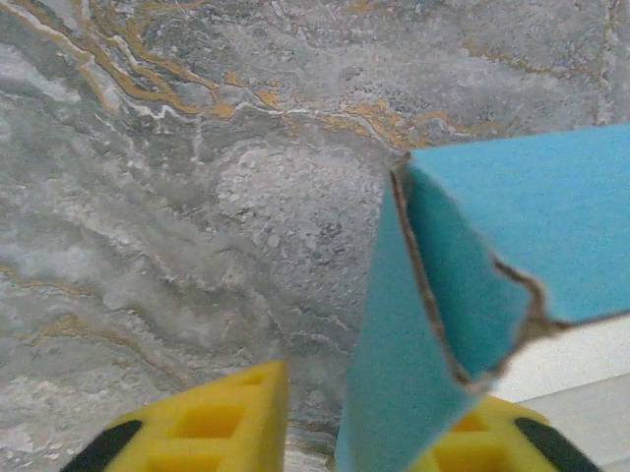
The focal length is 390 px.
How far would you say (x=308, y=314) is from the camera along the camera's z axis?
13.4 centimetres

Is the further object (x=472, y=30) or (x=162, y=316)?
(x=472, y=30)

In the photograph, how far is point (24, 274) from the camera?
10.7cm

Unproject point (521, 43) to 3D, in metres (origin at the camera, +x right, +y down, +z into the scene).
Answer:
(0.083, -0.079, 0.157)

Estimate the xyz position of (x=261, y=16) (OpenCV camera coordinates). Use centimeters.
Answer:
(-1.9, -7.1, 12.4)

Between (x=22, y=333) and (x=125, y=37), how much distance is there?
9.0 cm

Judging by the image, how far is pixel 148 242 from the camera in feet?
0.382

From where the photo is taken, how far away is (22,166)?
0.105 m

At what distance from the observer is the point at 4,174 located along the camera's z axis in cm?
10.4

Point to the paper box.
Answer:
(512, 217)

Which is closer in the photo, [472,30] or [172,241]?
[172,241]

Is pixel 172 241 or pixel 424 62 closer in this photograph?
pixel 172 241

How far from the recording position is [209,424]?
72mm

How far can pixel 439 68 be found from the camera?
14.6 cm

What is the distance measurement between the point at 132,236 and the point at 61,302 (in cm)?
2.7

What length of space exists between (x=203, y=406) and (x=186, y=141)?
80 mm

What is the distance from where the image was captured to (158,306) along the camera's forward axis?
4.66 inches

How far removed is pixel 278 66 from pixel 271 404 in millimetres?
103
